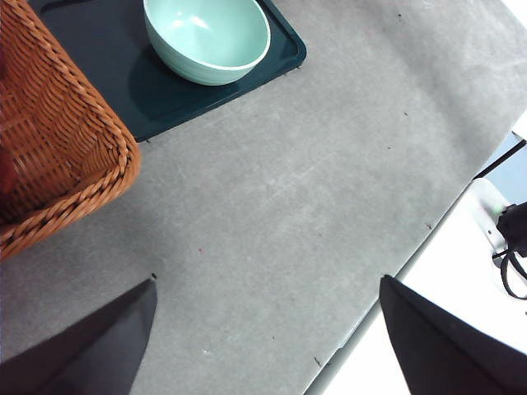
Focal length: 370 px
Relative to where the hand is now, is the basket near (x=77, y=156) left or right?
Relative to the end effector, the basket near (x=77, y=156) falls on the left.

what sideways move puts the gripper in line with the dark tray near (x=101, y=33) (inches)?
Lining my fingers up with the dark tray near (x=101, y=33) takes a sideways move of 6.4in to the left.

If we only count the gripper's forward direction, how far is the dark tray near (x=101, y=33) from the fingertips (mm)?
Along the tool axis, the dark tray near (x=101, y=33) sits beyond the tool tip by 287mm.

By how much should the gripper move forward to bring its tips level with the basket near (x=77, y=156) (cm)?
Along where the gripper points, the separation between its tips and the basket near (x=77, y=156) is 17.9cm.

